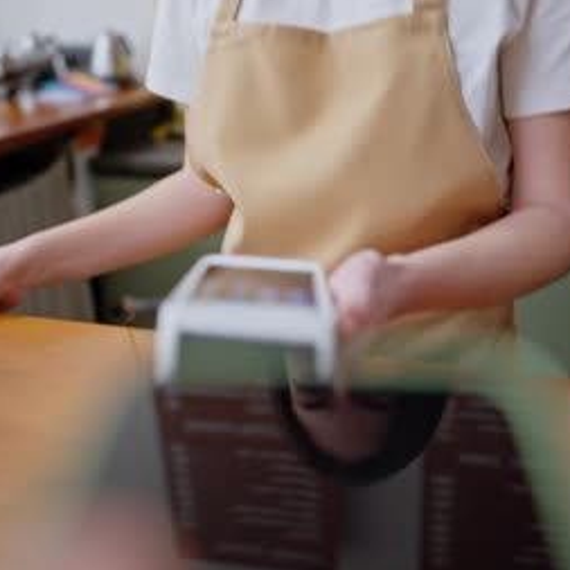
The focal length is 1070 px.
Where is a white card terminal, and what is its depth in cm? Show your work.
Location: (248, 309)
Edges: (158, 316), (332, 307)
Apparent span = sqrt((332 - 158)**2 + (316 - 307)**2) = 174 px
Physical span ~ 9.6 cm
Distance from the camera = focal length * physical span / apparent span = 1070 * 9.6 / 174 = 59.0 cm
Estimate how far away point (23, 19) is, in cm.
312.4
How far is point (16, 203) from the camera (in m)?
2.213
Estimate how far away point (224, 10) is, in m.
1.044
